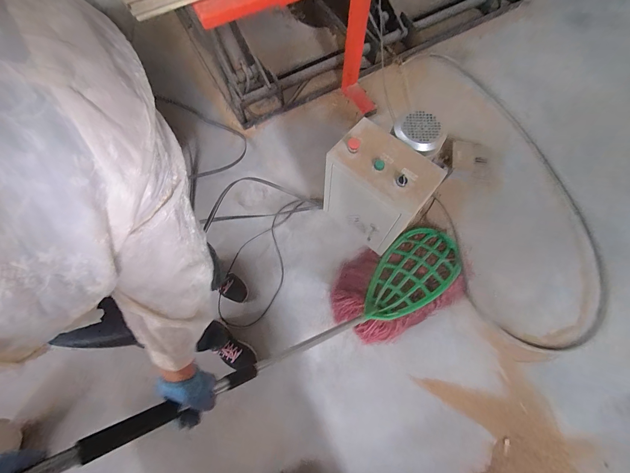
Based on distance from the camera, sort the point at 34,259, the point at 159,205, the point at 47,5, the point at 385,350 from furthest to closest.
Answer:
the point at 385,350 > the point at 159,205 > the point at 34,259 > the point at 47,5

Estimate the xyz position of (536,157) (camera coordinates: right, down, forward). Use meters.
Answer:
(1.149, -0.409, 1.509)

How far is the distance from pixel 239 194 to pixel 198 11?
725 millimetres

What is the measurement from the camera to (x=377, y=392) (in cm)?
113.9

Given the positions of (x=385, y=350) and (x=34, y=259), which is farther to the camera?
(x=385, y=350)

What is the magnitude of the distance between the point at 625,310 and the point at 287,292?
1620 mm

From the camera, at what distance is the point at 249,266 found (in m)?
1.339

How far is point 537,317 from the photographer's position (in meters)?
1.268

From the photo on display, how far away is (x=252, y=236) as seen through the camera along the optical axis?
1.384 metres

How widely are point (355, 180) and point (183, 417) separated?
2.258 ft

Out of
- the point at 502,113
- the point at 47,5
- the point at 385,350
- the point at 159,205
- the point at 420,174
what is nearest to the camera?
the point at 47,5

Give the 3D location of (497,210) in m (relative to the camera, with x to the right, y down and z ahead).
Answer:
(0.907, -0.128, 1.445)

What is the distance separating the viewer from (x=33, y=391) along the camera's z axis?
113.7 cm

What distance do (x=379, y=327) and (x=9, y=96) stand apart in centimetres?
118.5

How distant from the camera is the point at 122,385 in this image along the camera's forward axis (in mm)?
1254

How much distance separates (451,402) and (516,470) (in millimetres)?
310

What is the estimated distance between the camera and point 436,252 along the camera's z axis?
4.227ft

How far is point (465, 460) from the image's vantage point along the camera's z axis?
108.1 cm

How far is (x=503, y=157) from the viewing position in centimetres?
150.6

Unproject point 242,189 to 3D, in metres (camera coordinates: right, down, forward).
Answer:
(-0.363, -0.235, 1.449)

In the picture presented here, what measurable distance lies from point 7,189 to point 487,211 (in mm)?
1657

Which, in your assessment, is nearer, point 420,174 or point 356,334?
point 420,174

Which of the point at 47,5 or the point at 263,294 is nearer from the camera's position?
the point at 47,5
